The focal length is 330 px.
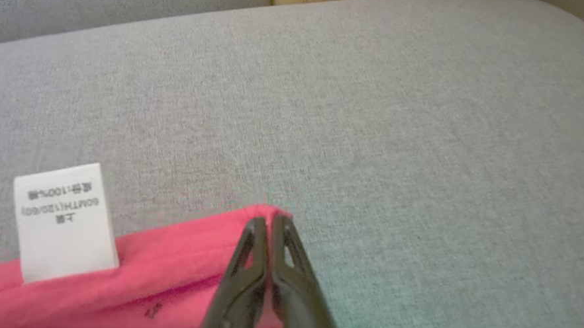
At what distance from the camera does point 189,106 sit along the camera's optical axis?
0.205 meters

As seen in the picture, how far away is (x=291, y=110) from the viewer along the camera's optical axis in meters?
0.208

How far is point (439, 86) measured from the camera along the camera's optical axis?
229mm

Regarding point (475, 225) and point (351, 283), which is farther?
point (475, 225)

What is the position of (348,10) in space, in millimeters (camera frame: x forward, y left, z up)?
(287, -46, 125)

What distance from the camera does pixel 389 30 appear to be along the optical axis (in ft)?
0.873

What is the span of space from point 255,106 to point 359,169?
0.244ft

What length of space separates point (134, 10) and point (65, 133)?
0.246 metres

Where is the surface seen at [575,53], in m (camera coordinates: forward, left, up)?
(0.269, -0.215, 0.084)

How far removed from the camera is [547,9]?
1.024 ft

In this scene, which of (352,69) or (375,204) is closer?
(375,204)

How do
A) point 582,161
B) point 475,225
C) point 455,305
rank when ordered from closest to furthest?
point 455,305
point 475,225
point 582,161

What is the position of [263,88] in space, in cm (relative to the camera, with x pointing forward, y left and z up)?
(21.7, 1.9, 4.9)

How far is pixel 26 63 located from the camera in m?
0.233

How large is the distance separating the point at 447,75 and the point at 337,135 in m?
0.097

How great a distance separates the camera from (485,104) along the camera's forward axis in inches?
8.77

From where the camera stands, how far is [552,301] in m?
0.157

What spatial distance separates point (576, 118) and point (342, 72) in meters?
0.153

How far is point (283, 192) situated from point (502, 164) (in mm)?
127

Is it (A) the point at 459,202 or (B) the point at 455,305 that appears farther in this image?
(A) the point at 459,202

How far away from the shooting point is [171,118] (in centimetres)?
19.9

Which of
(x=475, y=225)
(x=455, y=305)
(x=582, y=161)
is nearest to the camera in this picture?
(x=455, y=305)

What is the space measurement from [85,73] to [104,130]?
0.063m
